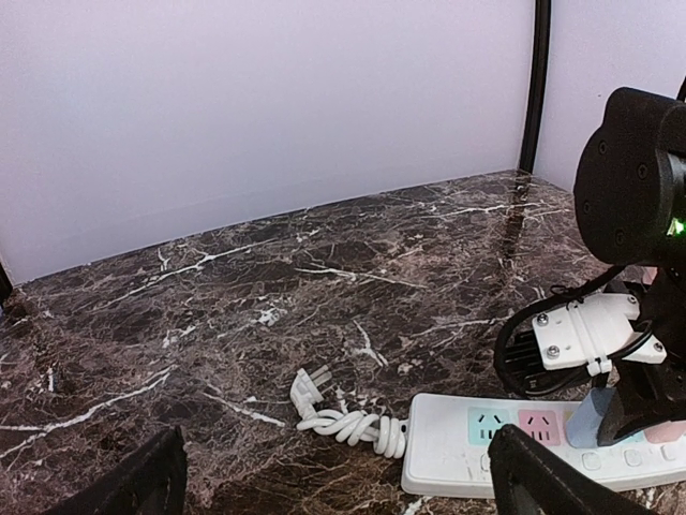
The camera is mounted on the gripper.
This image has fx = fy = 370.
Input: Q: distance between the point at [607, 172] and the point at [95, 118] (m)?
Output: I'd say 0.589 m.
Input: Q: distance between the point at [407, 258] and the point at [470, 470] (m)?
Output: I'd say 0.317 m.
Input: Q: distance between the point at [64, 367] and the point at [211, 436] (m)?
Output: I'd say 0.208 m.
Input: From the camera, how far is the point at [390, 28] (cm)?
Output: 56.2 cm, roughly.
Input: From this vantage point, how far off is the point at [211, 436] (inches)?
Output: Its depth is about 10.8 in.
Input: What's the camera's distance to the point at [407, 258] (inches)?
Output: It's about 19.4 in away.
